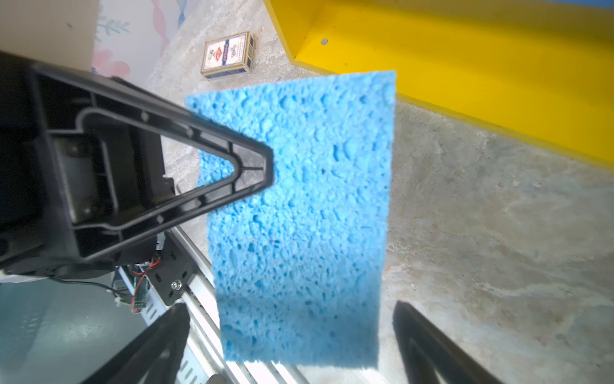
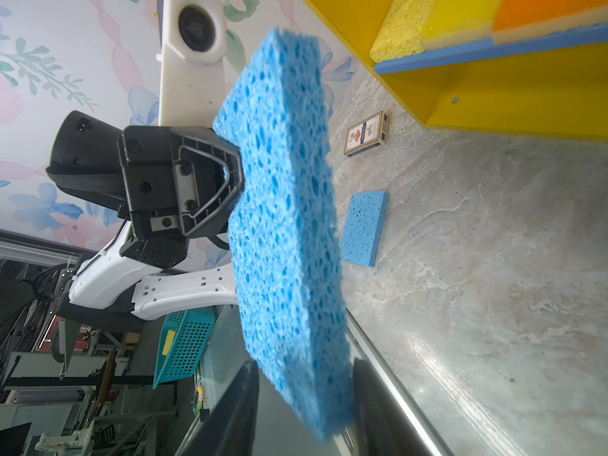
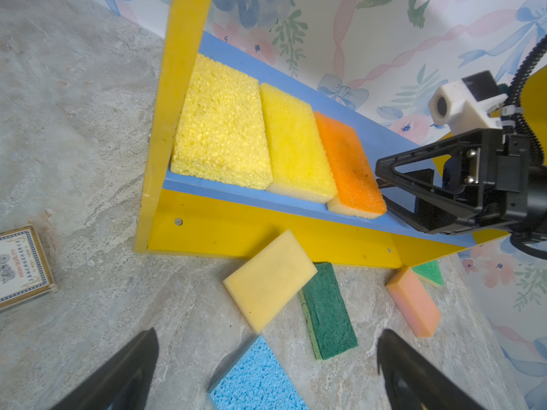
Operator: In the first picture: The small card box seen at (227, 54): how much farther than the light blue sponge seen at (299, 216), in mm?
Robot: 267
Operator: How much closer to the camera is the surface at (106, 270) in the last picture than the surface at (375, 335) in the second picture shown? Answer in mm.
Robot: 145
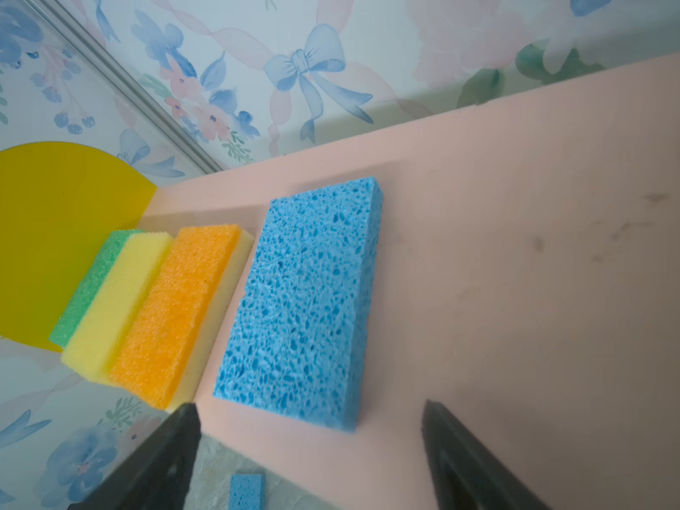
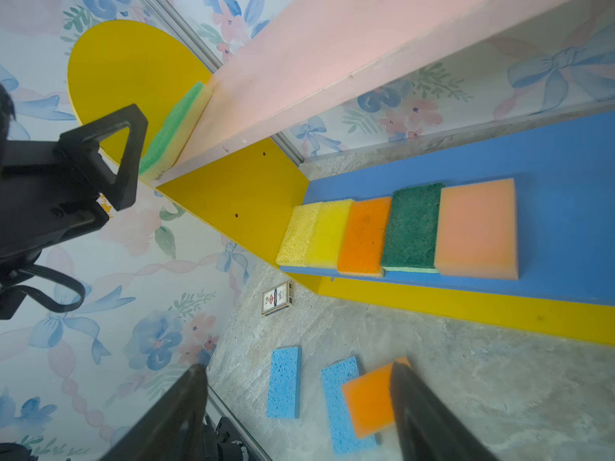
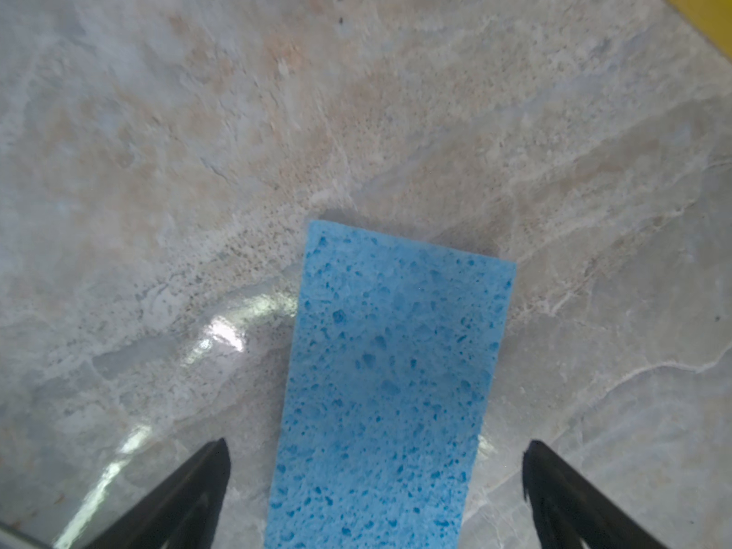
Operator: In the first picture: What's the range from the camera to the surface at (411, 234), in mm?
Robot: 236
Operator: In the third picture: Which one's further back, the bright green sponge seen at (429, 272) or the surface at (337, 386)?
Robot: bright green sponge seen at (429, 272)
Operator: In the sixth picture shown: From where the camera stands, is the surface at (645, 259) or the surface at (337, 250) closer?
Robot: surface at (337, 250)
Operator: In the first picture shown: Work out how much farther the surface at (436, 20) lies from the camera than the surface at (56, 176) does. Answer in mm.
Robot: 182
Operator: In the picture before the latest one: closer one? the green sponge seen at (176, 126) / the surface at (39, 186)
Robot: surface at (39, 186)
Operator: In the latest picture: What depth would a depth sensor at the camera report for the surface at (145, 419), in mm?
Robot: 117
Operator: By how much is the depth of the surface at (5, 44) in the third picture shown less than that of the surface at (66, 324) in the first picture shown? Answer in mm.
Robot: 103
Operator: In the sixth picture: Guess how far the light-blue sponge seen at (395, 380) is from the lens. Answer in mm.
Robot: 108
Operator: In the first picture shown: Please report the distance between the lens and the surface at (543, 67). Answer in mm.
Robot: 213
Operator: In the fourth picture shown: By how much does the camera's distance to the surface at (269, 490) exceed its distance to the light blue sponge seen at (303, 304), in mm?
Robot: 372
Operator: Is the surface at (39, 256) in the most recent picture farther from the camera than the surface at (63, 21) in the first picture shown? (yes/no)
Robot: yes
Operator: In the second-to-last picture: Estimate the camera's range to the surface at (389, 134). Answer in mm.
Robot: 698
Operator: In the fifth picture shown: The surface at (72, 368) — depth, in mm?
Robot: 553
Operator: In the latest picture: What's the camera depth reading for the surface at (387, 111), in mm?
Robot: 112
